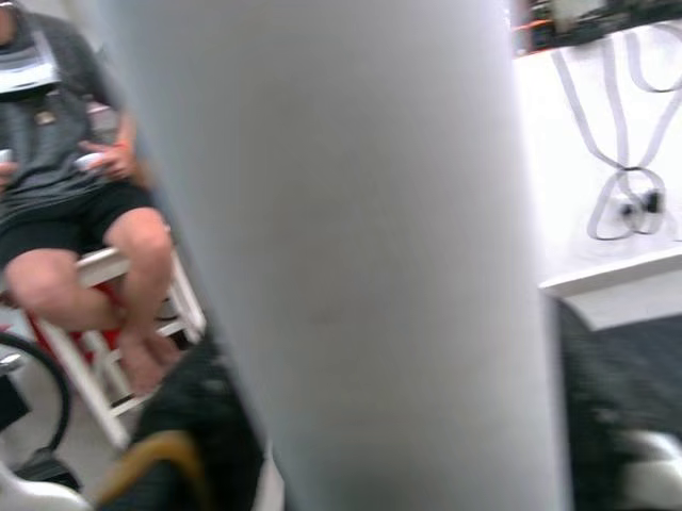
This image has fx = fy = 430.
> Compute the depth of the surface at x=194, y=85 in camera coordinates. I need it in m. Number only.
0.044
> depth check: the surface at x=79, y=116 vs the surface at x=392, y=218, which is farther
surface at x=79, y=116
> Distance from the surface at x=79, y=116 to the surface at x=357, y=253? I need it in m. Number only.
1.148
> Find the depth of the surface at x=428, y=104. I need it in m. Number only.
0.044
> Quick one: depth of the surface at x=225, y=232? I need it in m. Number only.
0.050
